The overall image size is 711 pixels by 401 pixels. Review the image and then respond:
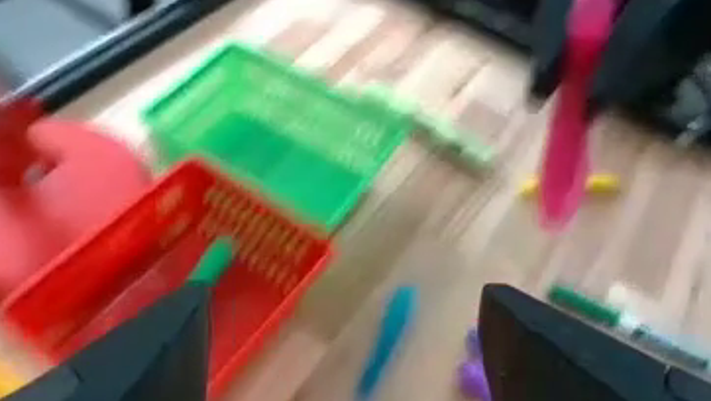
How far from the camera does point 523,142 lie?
0.555m

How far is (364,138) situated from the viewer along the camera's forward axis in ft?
1.531

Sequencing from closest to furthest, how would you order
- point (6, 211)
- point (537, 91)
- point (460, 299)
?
point (537, 91)
point (6, 211)
point (460, 299)

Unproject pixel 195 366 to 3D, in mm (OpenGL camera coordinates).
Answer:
(-23, -24, -89)

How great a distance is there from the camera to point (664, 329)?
0.452 metres

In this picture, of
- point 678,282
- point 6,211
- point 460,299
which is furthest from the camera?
point 678,282

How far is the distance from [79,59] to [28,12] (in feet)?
5.554

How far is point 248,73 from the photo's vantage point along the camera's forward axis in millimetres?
484

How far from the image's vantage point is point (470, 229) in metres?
0.478

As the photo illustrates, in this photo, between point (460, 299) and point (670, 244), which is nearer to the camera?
point (460, 299)

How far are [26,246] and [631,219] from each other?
44.1cm

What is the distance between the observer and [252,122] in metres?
0.502

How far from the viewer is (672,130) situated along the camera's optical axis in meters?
0.593

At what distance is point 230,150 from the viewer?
0.481 metres

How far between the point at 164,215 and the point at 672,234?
38.7 cm

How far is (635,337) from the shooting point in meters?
0.441

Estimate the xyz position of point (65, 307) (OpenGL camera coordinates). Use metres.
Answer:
(-0.162, -0.060, -0.341)

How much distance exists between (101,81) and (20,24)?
1646mm

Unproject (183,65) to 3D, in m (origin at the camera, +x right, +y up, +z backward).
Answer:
(-0.148, 0.116, -0.537)

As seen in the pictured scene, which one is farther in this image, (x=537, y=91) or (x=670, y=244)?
(x=670, y=244)

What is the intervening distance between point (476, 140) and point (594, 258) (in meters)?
0.134

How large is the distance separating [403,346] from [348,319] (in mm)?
38

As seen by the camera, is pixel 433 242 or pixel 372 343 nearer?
pixel 372 343
